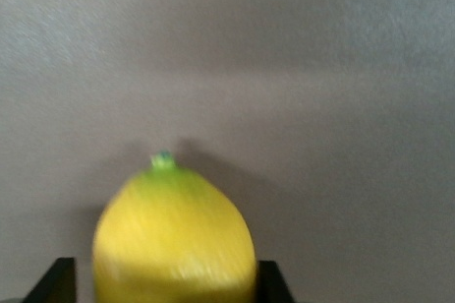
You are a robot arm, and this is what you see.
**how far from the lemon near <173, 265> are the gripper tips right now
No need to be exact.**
approximately 5 cm

